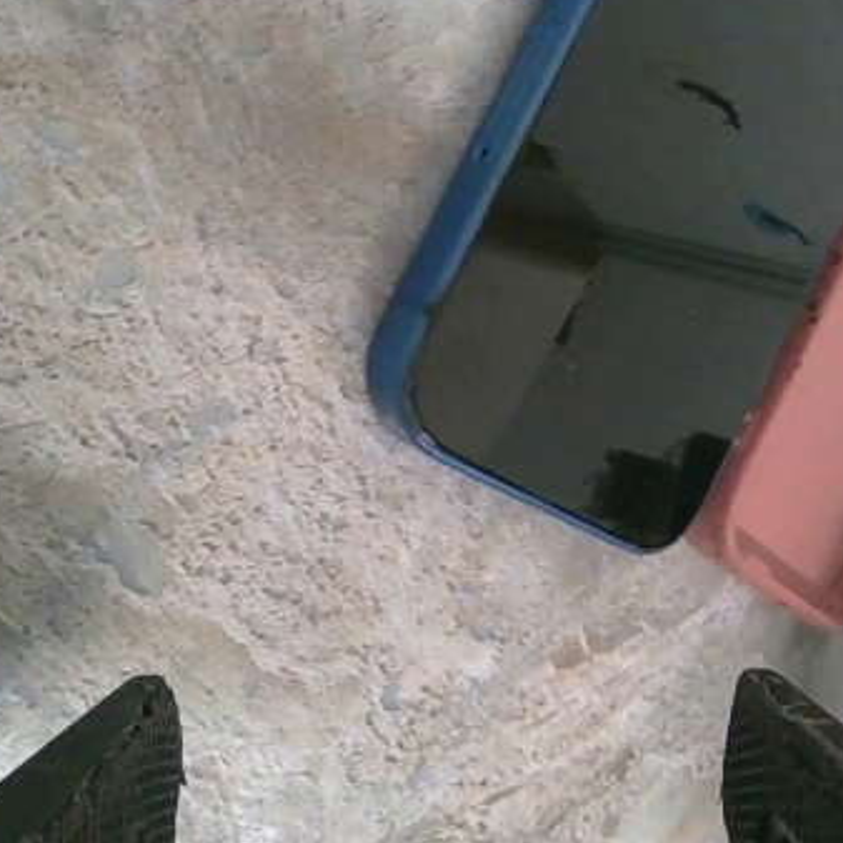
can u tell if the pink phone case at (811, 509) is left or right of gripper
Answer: Right, that's it.
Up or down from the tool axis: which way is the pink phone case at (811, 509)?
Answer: Move the gripper down.
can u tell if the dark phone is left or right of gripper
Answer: Right, that's it.
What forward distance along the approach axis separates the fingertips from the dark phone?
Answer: I'd say 51 mm.
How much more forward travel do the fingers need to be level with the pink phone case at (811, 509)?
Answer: I'd say 94 mm.
